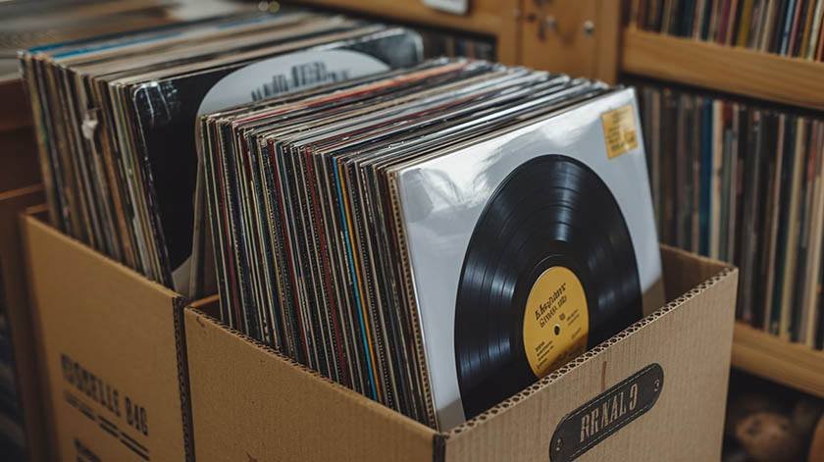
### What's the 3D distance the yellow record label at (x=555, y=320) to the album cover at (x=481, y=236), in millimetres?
130 mm

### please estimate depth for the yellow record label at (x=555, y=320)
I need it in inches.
49 in

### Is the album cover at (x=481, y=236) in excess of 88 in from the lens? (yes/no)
No

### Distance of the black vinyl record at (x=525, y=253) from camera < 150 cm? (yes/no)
Yes

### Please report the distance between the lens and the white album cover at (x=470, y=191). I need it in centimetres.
114 cm

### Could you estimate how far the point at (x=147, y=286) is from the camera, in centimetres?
129 cm

